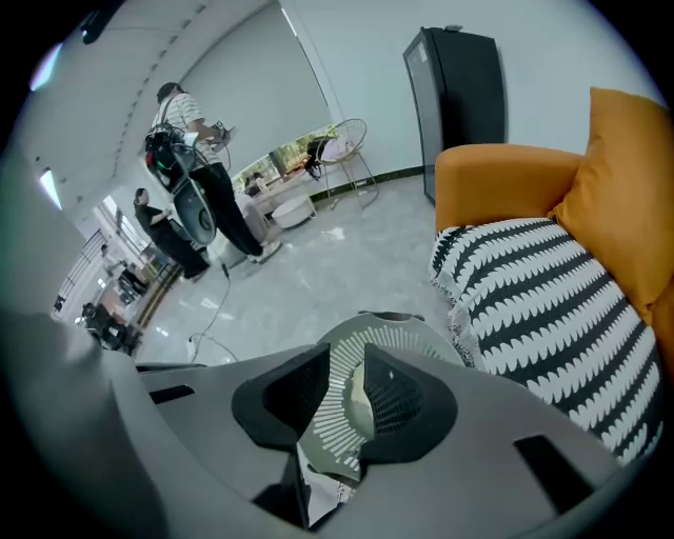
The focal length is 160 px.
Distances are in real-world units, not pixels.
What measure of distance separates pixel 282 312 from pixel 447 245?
0.806 meters

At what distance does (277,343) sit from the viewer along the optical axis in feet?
2.265

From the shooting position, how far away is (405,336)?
349 mm

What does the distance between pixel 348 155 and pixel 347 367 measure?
4.755 feet

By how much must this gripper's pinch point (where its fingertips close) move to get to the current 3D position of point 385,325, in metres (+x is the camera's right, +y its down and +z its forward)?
(0.104, 0.077, 0.254)

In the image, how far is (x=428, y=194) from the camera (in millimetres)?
1051

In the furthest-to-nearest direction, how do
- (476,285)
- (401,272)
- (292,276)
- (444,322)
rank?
1. (292,276)
2. (401,272)
3. (444,322)
4. (476,285)

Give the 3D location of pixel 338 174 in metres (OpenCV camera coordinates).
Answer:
(-0.074, -1.066, 1.582)

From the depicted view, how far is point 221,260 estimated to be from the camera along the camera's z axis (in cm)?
137.8

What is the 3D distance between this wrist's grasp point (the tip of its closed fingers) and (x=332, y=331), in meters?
0.250

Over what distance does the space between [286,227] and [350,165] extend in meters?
0.939

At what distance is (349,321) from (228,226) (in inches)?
44.74

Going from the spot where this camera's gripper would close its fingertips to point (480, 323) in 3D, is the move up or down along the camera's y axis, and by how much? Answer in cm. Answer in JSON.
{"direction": "down", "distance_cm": 3.2}

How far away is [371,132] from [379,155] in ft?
0.803

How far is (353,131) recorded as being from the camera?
123.9cm

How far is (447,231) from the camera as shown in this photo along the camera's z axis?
0.346 m

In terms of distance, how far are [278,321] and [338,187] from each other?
1559 millimetres

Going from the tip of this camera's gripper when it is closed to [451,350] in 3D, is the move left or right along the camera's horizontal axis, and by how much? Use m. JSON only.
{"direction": "right", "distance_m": 0.197}

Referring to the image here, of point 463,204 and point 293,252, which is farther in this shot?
point 293,252

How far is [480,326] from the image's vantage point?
0.202m

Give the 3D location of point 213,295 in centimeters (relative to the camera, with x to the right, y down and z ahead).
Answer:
(-125.6, 22.9, 124.7)

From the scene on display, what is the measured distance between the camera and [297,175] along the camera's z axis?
149.4 cm

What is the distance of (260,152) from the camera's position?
1.562m

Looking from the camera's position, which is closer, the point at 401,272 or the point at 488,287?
the point at 488,287

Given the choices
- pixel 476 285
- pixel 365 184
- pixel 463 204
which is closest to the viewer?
pixel 476 285

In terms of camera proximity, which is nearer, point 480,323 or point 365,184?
point 480,323

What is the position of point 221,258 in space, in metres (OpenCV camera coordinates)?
(-1.247, -0.129, 1.363)
